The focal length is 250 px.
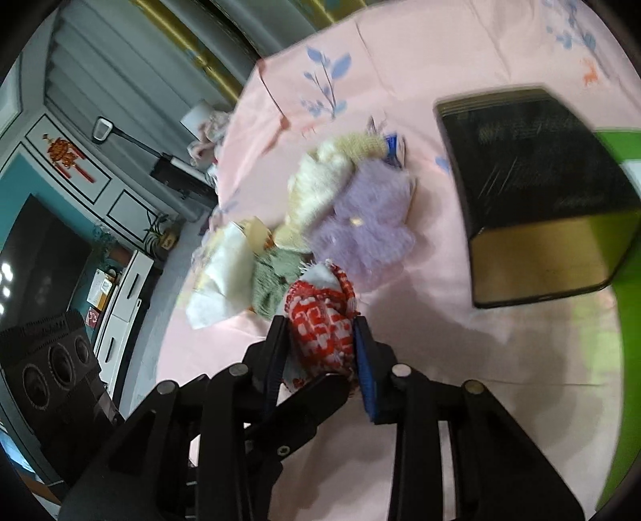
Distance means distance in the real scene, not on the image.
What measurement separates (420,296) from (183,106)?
4.887 ft

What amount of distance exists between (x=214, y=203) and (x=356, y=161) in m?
1.331

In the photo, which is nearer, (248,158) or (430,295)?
(430,295)

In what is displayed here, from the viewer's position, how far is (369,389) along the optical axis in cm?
7.4

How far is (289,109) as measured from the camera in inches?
20.61

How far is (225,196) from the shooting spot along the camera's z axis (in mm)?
674

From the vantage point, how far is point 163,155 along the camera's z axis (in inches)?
40.36

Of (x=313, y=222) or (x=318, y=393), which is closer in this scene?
(x=318, y=393)

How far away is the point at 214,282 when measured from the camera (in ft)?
0.859

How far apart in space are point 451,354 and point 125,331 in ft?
7.640

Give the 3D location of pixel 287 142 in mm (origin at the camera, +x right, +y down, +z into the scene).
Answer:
(-80, -280, 518)

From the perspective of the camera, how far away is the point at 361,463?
0.436 feet

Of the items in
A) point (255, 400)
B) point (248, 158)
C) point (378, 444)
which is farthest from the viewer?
point (248, 158)

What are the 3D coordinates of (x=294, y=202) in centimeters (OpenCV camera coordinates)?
(-2.6, -5.8, 22.9)

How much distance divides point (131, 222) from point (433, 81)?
2499 millimetres

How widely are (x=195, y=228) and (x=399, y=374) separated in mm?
2186

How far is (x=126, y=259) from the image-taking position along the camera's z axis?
1693 millimetres

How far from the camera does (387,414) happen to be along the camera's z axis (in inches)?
2.56

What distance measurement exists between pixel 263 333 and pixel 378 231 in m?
0.164

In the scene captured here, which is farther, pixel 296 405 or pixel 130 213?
pixel 130 213

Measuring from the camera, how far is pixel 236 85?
844 millimetres

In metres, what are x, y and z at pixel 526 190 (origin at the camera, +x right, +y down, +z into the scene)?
(0.093, -0.033, 0.080)

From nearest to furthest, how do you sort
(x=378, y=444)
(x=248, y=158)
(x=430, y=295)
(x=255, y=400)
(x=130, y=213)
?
(x=255, y=400)
(x=378, y=444)
(x=430, y=295)
(x=248, y=158)
(x=130, y=213)
